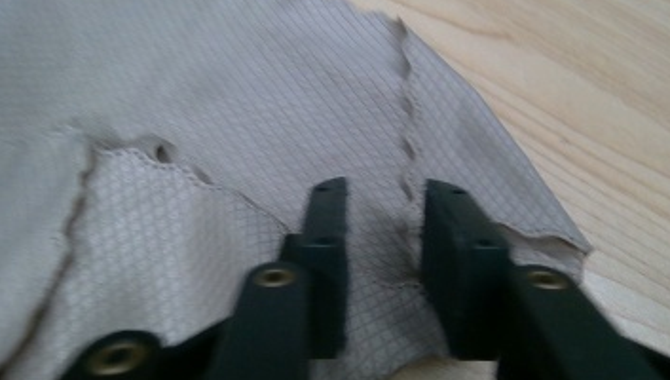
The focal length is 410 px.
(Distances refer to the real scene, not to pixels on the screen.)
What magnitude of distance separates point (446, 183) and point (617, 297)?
0.066 meters

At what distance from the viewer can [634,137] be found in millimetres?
131

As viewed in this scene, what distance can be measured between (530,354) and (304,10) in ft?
0.387

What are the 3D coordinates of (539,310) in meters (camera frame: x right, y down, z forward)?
(0.031, 0.018, 0.060)

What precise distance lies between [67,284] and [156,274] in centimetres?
1.9

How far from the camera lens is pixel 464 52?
0.143 m

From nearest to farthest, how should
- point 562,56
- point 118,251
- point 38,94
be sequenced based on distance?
point 118,251 < point 38,94 < point 562,56

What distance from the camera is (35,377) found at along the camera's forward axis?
8.7 cm

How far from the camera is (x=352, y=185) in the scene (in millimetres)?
104

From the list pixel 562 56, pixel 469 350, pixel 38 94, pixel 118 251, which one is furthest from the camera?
pixel 562 56

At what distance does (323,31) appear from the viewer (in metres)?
0.130

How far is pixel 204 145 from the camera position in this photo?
109 mm

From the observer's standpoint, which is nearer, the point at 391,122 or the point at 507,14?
the point at 391,122

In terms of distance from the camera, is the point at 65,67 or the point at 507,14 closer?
the point at 65,67

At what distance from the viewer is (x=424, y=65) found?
0.121 meters

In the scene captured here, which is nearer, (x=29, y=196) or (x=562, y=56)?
(x=29, y=196)

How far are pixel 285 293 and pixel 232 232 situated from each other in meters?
0.035

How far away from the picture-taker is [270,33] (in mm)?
130

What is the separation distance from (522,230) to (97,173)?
103 millimetres

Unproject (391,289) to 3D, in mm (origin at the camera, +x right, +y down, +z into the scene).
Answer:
(13, 23, 95)

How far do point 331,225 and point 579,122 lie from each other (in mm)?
102

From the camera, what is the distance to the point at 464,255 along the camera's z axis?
0.071 metres

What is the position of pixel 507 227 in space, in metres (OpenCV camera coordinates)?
(0.042, 0.009, 0.097)
